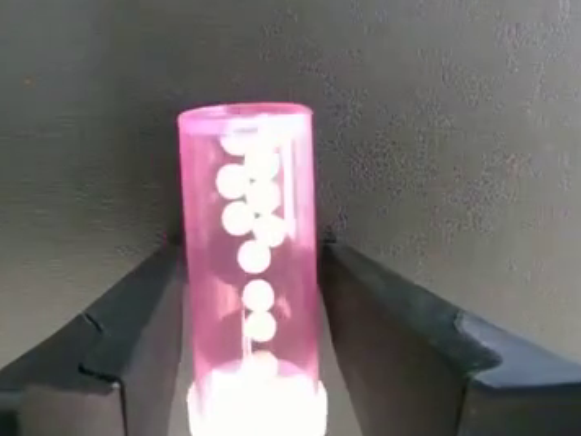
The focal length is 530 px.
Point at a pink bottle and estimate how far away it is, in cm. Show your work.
Location: (257, 400)
Edges: (190, 290), (316, 286)
Size in pixels = sqrt((316 - 190)**2 + (290 - 286)**2) = 126 px
True size ~ 2.3 cm
Distance = focal length * true size / size in pixels = 530 * 2.3 / 126 = 9.7 cm
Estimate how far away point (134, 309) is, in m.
0.076
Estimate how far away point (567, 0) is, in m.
0.093
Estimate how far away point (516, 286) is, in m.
0.108
